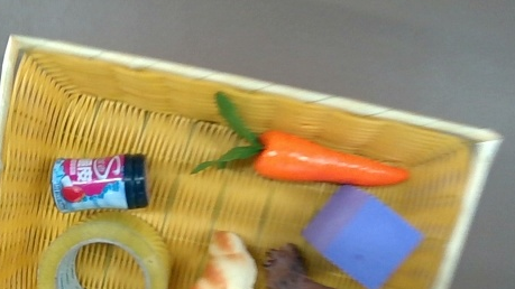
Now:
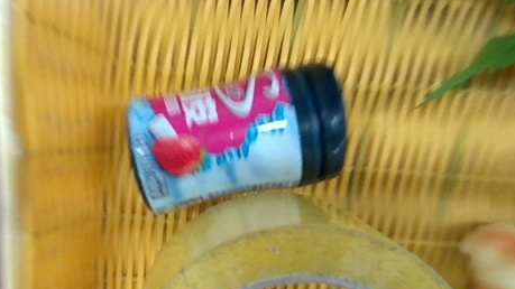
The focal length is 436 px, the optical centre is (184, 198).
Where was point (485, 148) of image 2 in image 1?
[233, 198]
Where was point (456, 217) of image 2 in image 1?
[218, 231]
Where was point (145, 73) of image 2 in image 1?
[68, 137]
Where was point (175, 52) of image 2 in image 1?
[85, 129]
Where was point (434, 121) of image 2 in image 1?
[209, 181]
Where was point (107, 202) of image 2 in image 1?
[40, 198]
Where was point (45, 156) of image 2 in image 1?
[11, 170]
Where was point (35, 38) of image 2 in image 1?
[15, 120]
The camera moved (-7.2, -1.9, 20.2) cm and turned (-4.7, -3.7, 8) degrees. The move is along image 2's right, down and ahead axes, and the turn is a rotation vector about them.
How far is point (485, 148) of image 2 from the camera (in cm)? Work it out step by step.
Same point in image 1: (233, 198)
Lens distortion: small
With the camera's turn undone = (233, 198) rotated by (4.7, 3.7, -8) degrees = (259, 153)
Shift in x = 259 − 485 = -226 px
Pixels from centre = 259 − 184 = 75 px
Depth = (focal length × move right − pixels from centre × move ahead) ÷ shift = (436 × (-7.2) − 75 × 20.2) ÷ (-226) = (-3139.2 − 1515) ÷ (-226) = -4654.2 ÷ (-226) = 20.6 cm
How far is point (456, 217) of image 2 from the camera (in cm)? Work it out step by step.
Same point in image 1: (218, 231)
Lens distortion: small
With the camera's turn undone = (218, 231) rotated by (4.7, 3.7, -8) degrees = (248, 188)
Shift in x = 248 − 456 = -208 px
Pixels from centre = 248 − 184 = 64 px
Depth = (focal length × move right − pixels from centre × move ahead) ÷ shift = (436 × (-7.2) − 64 × 20.2) ÷ (-208) = (-3139.2 − 1292.8) ÷ (-208) = -4432 ÷ (-208) = 21.3 cm
